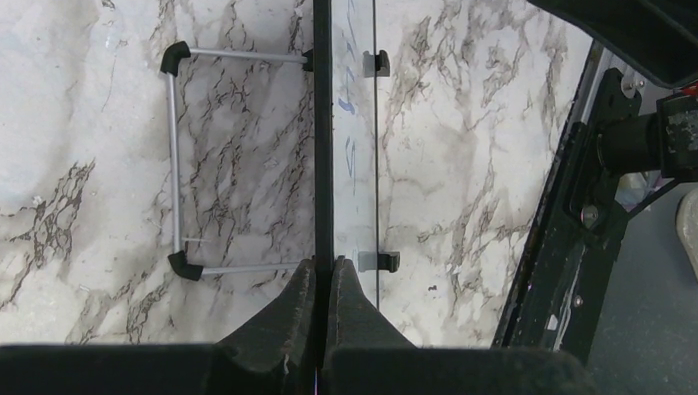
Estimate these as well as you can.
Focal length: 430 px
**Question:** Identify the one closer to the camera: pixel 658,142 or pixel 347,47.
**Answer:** pixel 347,47

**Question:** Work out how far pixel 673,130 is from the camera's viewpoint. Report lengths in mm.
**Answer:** 418

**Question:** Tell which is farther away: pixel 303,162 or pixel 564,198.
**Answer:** pixel 564,198

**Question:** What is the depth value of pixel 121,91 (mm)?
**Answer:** 280

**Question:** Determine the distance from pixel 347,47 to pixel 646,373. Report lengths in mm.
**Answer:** 604

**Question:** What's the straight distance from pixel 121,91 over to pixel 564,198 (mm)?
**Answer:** 436

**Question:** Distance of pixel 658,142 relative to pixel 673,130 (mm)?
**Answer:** 23

